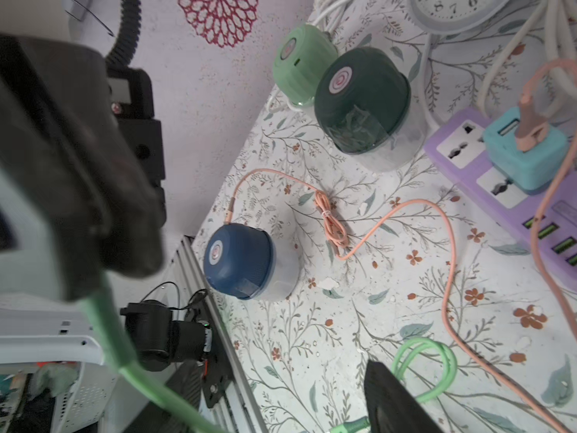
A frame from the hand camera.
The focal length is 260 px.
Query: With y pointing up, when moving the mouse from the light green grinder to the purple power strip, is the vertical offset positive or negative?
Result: negative
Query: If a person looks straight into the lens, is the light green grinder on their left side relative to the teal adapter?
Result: no
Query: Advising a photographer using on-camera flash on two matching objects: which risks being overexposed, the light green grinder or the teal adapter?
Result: the teal adapter
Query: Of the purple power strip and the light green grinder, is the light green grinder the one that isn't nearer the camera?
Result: yes
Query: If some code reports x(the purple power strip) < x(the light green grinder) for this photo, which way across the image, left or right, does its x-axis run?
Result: left
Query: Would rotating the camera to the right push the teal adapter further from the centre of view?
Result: no
